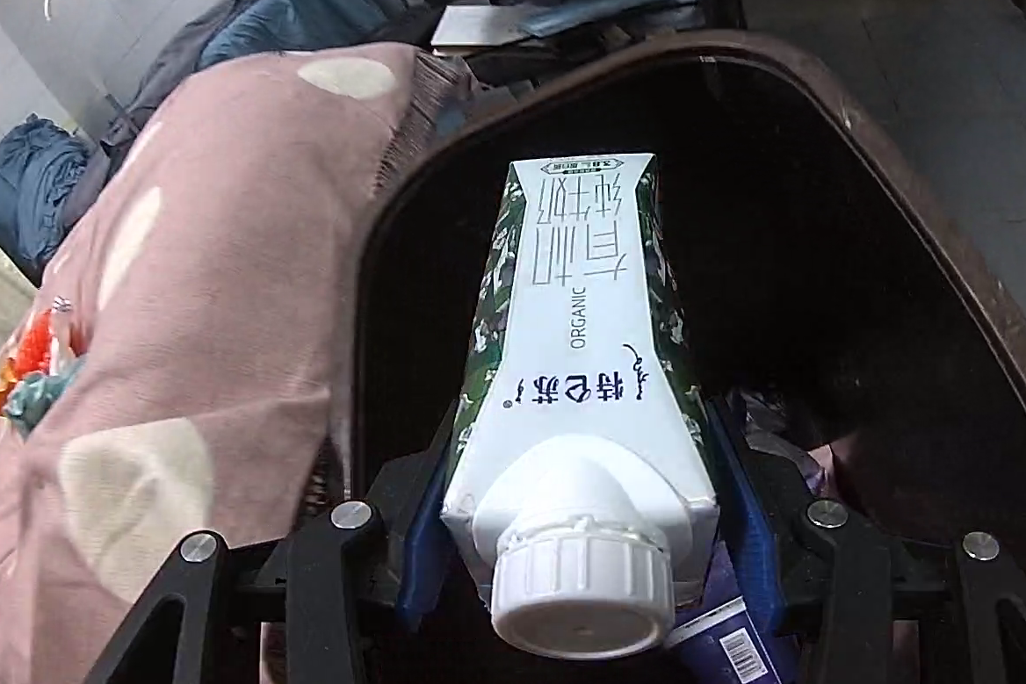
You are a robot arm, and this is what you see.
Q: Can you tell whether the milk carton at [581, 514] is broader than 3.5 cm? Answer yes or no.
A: yes
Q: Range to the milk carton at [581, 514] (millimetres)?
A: 75
